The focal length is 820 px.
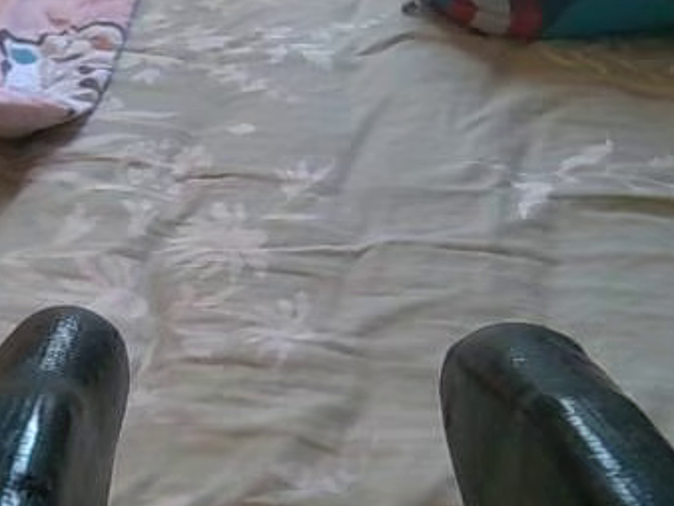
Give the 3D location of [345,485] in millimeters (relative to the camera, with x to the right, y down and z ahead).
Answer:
(4, 132, 450)

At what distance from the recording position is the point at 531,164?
0.732 meters

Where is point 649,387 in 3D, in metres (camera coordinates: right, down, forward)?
(0.198, 0.087, 0.538)

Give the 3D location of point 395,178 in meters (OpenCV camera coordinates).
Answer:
(0.047, -0.062, 0.699)

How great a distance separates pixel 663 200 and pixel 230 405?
1.373ft

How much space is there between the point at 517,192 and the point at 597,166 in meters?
0.087

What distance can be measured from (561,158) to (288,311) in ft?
1.039

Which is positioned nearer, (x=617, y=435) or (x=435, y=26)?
(x=617, y=435)

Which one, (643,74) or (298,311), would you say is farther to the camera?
(643,74)

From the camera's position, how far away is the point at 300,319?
21.84 inches

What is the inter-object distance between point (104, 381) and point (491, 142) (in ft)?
2.268

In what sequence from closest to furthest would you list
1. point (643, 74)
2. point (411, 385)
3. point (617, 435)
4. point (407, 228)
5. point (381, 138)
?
point (617, 435) → point (411, 385) → point (407, 228) → point (381, 138) → point (643, 74)

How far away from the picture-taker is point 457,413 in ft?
0.337

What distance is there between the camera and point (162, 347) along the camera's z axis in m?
0.520

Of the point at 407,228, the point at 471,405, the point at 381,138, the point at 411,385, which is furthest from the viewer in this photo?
the point at 381,138

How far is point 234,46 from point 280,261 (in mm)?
350

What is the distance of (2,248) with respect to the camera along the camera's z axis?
1.897 ft

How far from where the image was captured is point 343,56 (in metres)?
0.860

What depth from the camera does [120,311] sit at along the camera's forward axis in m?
0.541

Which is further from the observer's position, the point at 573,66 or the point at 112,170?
the point at 573,66

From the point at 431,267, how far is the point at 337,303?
85 millimetres

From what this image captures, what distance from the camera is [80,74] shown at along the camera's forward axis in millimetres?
762

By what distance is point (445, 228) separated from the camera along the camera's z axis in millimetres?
652
